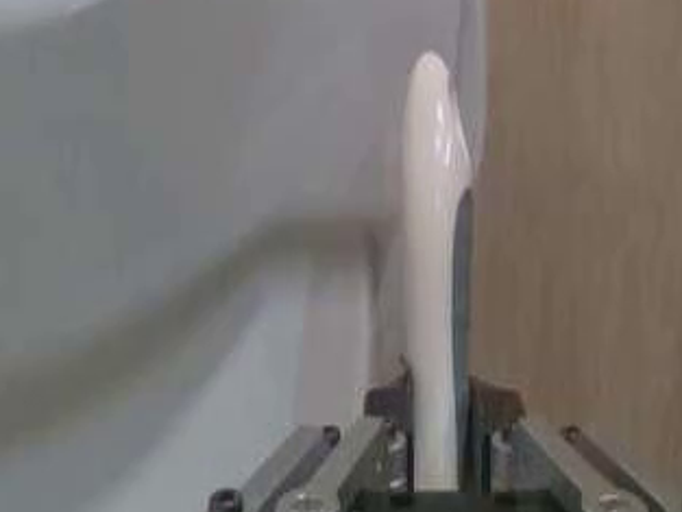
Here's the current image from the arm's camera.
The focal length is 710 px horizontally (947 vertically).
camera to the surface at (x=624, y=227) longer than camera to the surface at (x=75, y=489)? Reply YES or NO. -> YES
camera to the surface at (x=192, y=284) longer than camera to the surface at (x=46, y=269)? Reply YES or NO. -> YES
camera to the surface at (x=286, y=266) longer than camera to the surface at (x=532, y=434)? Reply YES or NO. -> YES
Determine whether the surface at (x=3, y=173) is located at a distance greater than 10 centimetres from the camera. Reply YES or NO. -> YES
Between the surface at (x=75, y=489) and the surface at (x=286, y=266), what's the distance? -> Around 8.5 centimetres, point to point.
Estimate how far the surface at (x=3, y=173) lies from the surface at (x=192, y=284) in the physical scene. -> ~6.6 centimetres
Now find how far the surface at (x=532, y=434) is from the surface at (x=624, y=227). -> Straight line: 40.1 centimetres.
